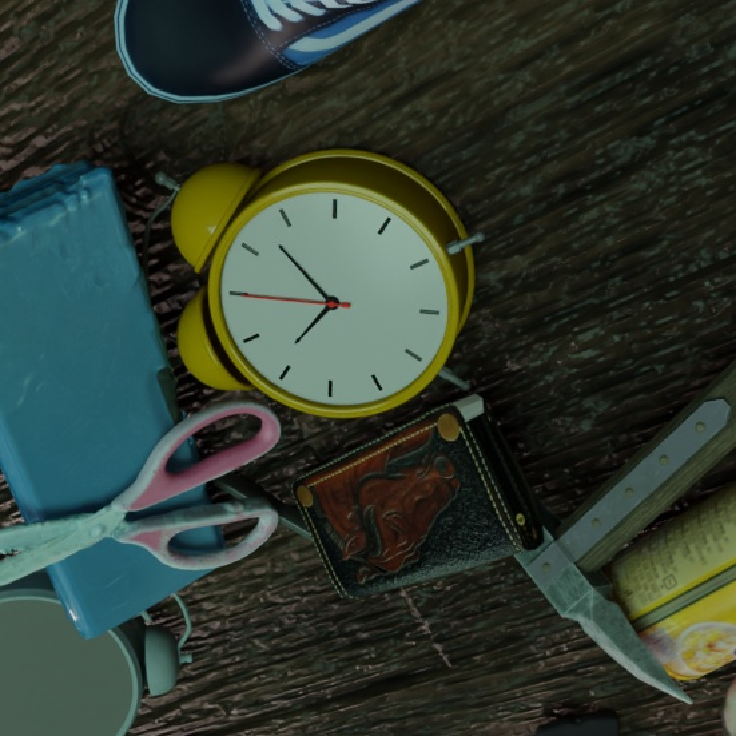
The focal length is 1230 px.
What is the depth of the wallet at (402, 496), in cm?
56.8
